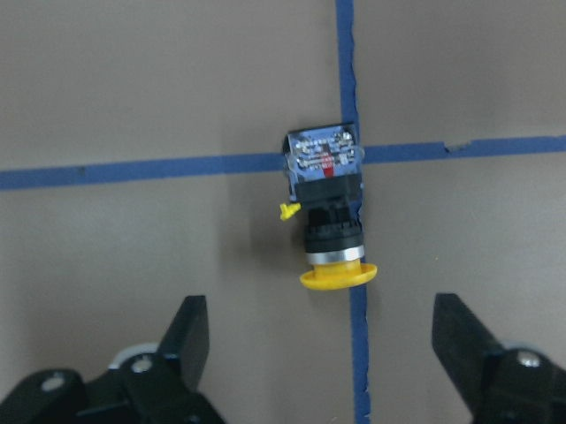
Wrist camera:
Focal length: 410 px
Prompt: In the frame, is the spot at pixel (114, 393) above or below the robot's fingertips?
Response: The spot at pixel (114, 393) appears below the robot's fingertips in the frame.

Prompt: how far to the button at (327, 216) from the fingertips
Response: My estimate: 2.1in.

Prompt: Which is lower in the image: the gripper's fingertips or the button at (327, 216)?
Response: In the image, the gripper's fingertips appear lower than the button at (327, 216).

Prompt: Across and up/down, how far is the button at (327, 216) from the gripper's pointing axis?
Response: Move the gripper 0.2in right and 1.0in up.

